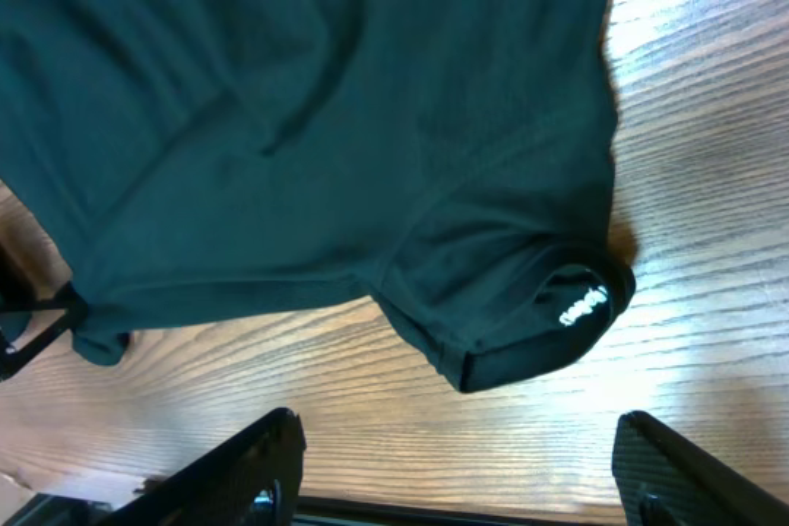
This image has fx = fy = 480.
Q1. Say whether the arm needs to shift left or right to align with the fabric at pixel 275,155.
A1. left

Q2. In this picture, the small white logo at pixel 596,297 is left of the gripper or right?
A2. right

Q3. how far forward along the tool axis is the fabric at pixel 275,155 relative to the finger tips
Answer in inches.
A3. 8

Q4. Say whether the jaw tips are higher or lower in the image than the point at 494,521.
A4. higher

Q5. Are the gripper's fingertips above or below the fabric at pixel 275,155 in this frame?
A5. below

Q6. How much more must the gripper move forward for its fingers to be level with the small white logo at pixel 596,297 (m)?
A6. 0.13

